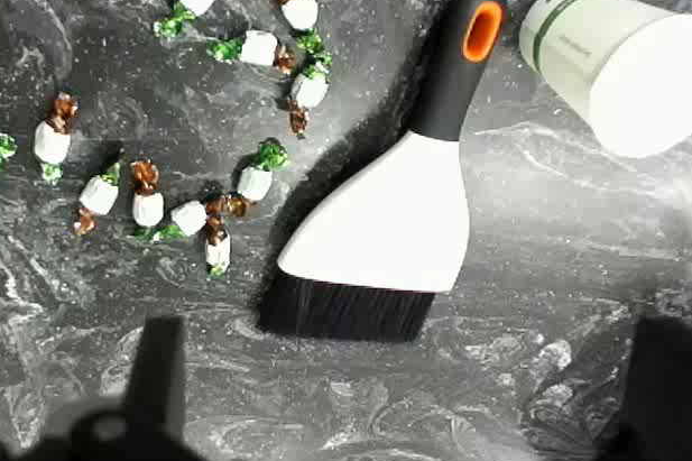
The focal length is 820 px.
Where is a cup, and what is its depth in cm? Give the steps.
Position in the image: (628, 57)
Opposite edges: (600, 143), (638, 1)
Span in pixels = √((638 − 600)² + (143 − 1)²) = 147 px
True span ≈ 8.4 cm
Depth = focal length × true span / span in pixels = 820 × 8.4 / 147 = 46.9 cm
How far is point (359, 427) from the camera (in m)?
0.76
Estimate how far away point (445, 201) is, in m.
0.59
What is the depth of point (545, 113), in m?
0.60
